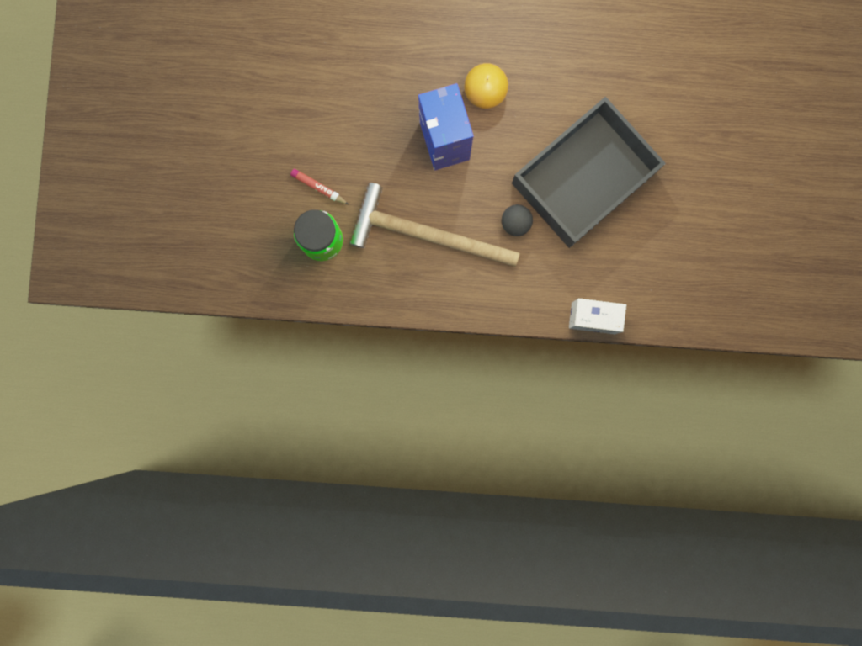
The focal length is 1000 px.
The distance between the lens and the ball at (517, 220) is 5.5 feet.
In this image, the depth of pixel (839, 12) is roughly 5.8 feet.
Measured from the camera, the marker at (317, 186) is 5.7 feet away.
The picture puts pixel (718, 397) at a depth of 8.2 feet.
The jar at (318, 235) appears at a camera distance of 5.3 feet.
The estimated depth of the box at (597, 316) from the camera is 5.4 feet.
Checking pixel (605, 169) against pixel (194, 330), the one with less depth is pixel (605, 169).
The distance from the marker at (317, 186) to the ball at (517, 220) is 1.1 feet.
